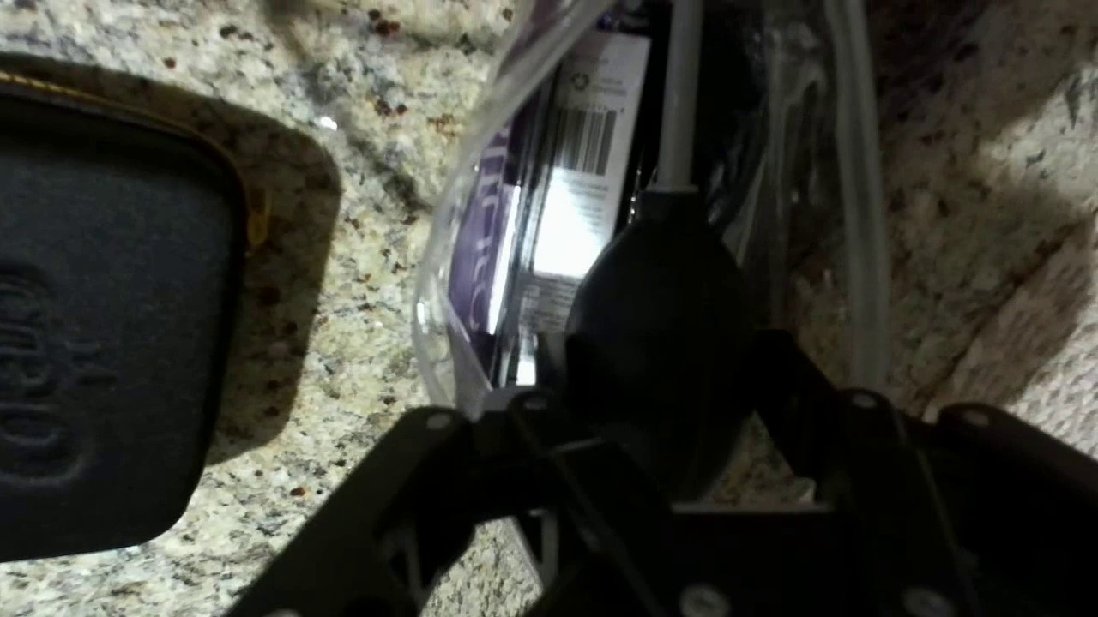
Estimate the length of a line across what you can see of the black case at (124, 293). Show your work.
Real size ≈ 13.3 cm
Endpoints: (124, 109), (124, 545)
Size in the image = 545 − 109 = 436 px
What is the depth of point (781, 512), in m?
0.097
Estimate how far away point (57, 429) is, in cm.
17.4
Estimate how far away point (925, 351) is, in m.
0.216
